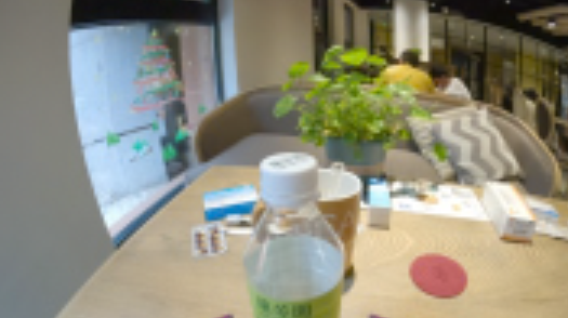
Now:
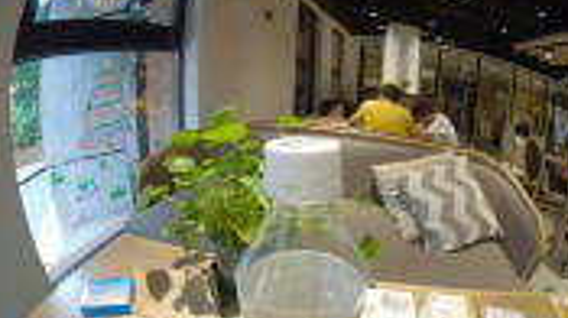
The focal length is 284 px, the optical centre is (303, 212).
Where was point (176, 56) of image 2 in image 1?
[213, 29]
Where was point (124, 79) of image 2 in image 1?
[170, 49]
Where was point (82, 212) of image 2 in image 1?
[137, 172]
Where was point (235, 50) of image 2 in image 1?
[263, 23]
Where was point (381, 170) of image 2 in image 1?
[415, 121]
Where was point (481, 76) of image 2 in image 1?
[488, 44]
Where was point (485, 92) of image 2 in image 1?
[493, 60]
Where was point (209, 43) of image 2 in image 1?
[242, 17]
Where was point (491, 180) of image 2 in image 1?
[509, 129]
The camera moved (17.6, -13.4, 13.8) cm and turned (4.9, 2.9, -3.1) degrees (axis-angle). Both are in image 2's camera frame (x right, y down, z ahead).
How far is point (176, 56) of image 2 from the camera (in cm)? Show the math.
Same point in image 1: (213, 29)
Lens distortion: too large to triangulate
Depth by eye ≈ 144.1 cm
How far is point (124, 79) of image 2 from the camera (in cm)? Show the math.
Same point in image 1: (170, 49)
Lens distortion: too large to triangulate
Depth by eye ≈ 110.7 cm
